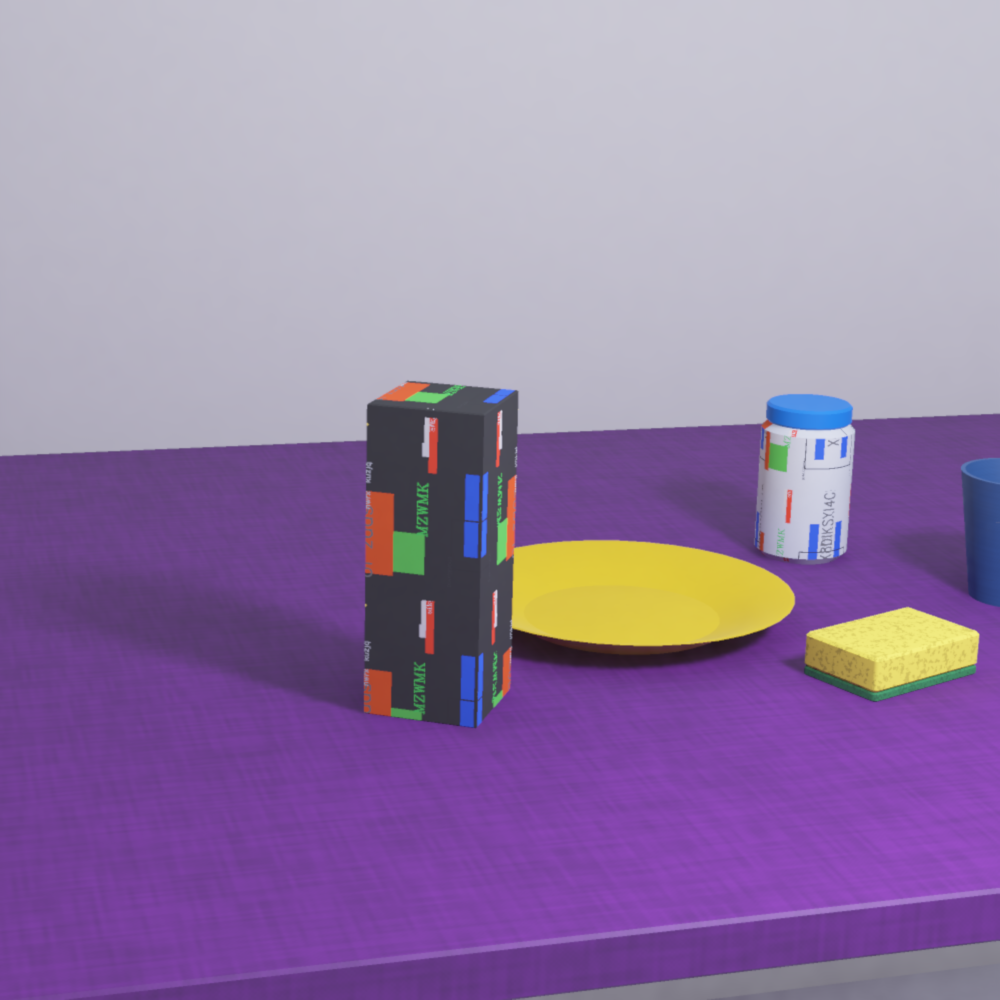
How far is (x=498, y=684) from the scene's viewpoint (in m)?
1.286

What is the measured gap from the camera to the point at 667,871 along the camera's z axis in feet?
3.492

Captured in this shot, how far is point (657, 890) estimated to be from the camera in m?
1.043

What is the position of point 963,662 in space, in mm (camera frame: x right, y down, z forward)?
(302, 106, 1354)

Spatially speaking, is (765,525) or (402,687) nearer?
(402,687)

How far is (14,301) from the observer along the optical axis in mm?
1822

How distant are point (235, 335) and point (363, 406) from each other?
0.139 metres

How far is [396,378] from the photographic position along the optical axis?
6.361 ft

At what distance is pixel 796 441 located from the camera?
5.139 feet

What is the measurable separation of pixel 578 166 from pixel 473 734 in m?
0.834

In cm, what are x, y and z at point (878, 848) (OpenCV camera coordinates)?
(20.0, 18.4, 109.8)

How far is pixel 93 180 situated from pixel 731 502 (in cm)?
62.2

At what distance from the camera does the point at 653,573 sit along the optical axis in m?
1.529

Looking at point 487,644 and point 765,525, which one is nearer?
point 487,644

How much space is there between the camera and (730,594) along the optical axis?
1.484 m

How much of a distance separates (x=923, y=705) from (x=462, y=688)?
29.6cm

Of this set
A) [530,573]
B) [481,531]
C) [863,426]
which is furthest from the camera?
[863,426]
